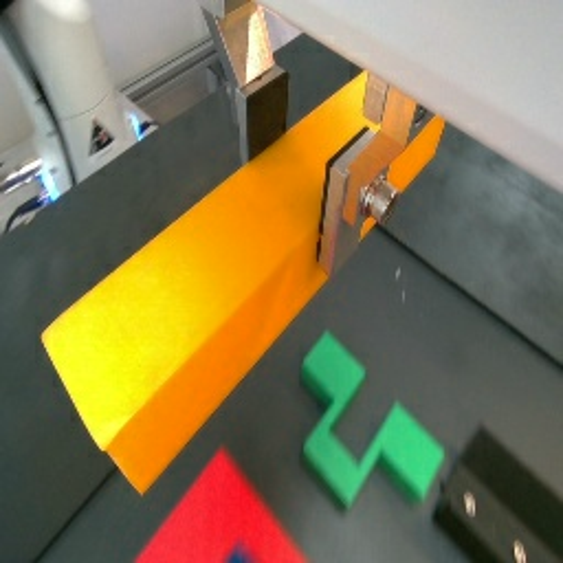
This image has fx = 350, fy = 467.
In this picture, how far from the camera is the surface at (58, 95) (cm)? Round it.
The depth is 41 centimetres.
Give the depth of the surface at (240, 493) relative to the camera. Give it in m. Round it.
Roughly 0.32 metres.
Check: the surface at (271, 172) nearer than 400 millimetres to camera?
yes
